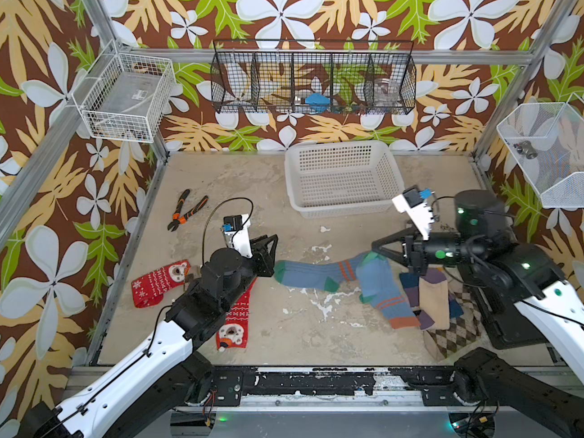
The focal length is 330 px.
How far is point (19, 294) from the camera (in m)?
0.61
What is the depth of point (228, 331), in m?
0.83
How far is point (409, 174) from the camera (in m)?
1.17
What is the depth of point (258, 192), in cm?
112.2
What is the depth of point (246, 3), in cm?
84.7
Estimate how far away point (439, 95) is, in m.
1.07
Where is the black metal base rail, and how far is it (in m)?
(240, 387), 0.753 m
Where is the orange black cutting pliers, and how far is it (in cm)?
(178, 216), 104.3 cm
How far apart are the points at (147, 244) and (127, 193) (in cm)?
17.6
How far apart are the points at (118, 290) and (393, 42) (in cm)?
106.1
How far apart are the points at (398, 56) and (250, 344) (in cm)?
86.5
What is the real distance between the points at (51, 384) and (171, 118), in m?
0.79
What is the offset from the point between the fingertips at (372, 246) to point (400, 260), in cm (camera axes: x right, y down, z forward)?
4.4, 1.9, -3.8
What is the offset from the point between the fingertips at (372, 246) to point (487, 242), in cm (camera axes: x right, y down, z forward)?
14.5, -3.2, -14.1
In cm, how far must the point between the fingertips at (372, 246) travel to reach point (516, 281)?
24.4
